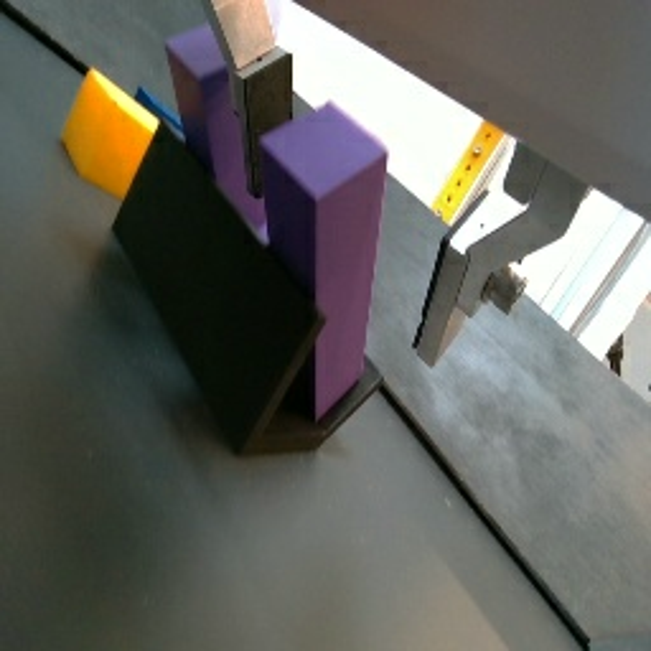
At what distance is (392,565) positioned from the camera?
166 millimetres

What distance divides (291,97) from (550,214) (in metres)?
0.098

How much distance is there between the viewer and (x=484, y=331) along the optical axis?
1.314ft

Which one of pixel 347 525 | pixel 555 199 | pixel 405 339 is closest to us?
pixel 555 199

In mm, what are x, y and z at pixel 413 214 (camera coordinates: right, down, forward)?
(117, -105, 490)

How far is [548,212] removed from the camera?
0.283ft

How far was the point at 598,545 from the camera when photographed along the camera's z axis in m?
0.300

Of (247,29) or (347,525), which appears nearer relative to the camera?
(247,29)

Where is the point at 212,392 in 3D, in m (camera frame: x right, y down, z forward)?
(-0.040, 0.018, 0.152)

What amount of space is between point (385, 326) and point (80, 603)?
342 mm

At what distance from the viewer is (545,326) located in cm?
41.2

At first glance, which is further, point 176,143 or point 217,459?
point 176,143

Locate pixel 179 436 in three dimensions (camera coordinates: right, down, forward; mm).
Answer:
(-45, 26, 128)

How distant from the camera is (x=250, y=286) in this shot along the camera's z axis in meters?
0.148

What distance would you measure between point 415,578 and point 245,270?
4.83 inches

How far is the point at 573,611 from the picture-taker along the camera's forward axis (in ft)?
0.903

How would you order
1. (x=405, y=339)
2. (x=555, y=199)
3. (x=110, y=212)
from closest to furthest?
(x=555, y=199) < (x=110, y=212) < (x=405, y=339)

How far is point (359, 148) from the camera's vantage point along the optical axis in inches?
4.94

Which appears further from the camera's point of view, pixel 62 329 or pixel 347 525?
pixel 347 525

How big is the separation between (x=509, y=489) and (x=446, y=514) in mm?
92

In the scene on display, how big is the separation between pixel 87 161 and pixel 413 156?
0.507m

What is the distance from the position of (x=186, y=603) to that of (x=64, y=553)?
0.027m

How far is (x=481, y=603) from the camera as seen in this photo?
0.202 meters
